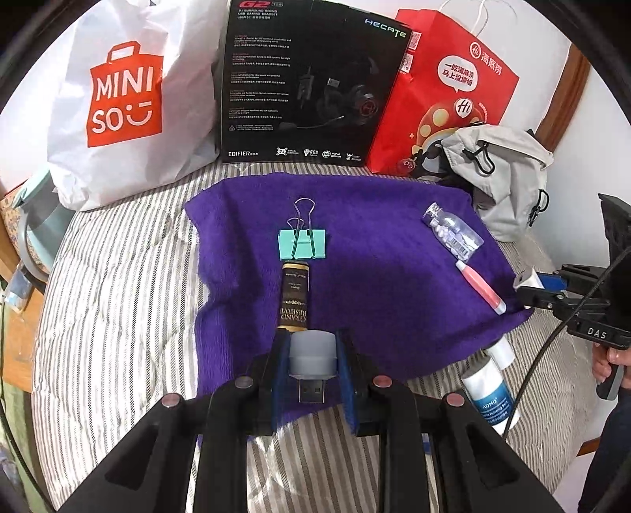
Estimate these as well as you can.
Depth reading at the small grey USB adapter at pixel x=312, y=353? roughly 0.105m
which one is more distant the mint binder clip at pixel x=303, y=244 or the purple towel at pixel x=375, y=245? the purple towel
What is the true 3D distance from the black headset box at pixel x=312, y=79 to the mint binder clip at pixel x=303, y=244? roughly 0.199m
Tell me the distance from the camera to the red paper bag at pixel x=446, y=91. roughly 0.217m
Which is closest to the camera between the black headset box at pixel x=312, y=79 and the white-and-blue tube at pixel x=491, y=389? the white-and-blue tube
